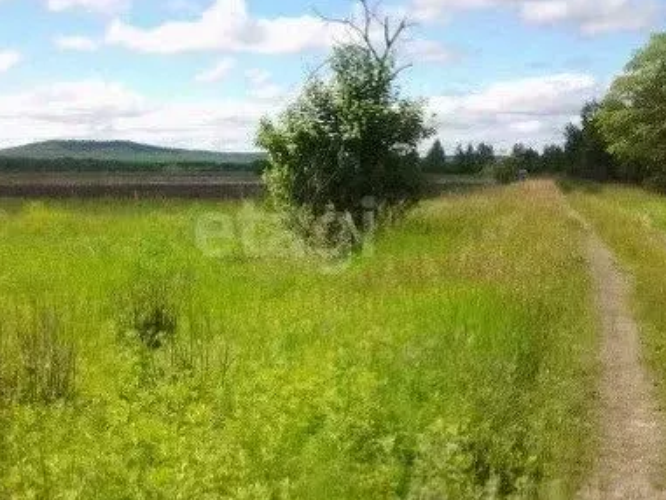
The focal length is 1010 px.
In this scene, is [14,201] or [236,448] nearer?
[236,448]

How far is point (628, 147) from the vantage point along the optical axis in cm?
6422

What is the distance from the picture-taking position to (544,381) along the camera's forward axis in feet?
35.2

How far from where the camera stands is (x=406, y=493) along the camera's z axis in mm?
7386

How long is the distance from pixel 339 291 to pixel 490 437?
697 cm

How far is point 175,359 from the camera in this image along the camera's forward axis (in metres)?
10.4

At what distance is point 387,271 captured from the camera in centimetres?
1674

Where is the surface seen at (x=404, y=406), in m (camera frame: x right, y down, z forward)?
(0.62, 1.36, 8.84)

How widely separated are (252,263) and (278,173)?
458 centimetres

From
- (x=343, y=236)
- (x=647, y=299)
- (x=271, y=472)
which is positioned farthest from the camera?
(x=343, y=236)

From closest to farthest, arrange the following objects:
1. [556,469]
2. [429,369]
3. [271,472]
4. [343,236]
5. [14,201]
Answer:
[271,472], [556,469], [429,369], [343,236], [14,201]

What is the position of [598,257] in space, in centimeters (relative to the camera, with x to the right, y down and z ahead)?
(629, 18, 2421)

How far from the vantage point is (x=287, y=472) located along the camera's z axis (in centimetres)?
721

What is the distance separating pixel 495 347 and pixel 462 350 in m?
0.54

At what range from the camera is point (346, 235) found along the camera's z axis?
74.6ft

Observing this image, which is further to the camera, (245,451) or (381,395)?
(381,395)

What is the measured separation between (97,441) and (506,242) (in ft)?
46.9

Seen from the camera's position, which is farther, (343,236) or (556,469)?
(343,236)

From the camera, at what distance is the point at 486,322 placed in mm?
11976

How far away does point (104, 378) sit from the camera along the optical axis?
32.4 ft

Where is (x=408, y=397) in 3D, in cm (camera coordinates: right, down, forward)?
(67, 133, 911)

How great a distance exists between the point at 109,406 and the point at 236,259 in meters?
12.0

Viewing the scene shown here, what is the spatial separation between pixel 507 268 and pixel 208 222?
15.1 m
